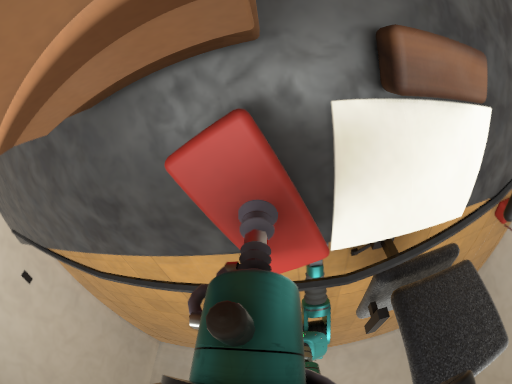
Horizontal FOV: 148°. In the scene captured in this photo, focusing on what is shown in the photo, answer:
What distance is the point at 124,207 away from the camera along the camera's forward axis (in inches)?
7.49

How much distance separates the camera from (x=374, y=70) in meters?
0.108

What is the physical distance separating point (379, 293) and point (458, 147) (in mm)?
852

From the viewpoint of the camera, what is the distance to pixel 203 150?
100mm

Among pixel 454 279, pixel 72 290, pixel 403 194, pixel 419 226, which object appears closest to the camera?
pixel 403 194

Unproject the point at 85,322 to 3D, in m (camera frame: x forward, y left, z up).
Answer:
(2.116, 3.167, -2.424)

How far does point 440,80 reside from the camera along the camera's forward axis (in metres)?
0.078

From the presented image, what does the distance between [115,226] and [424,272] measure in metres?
1.102

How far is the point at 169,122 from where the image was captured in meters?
0.138

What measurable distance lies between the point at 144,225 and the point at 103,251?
0.143 m

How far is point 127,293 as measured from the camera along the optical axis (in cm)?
207.7

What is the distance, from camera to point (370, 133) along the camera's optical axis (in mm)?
132

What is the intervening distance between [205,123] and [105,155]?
0.372 feet

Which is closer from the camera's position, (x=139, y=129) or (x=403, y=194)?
(x=139, y=129)

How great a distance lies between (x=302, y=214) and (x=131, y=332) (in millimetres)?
5308

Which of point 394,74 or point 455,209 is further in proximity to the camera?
point 455,209

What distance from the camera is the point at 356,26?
0.298ft

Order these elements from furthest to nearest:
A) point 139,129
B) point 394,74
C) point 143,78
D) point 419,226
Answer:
point 419,226 → point 139,129 → point 143,78 → point 394,74

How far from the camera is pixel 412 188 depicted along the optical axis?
0.514 ft

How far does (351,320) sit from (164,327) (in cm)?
323.2

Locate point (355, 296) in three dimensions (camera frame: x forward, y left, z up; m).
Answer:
(1.754, -1.078, -1.132)

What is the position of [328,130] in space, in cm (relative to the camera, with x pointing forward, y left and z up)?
(13.7, -5.4, 4.6)

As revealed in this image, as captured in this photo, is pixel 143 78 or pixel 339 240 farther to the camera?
pixel 339 240
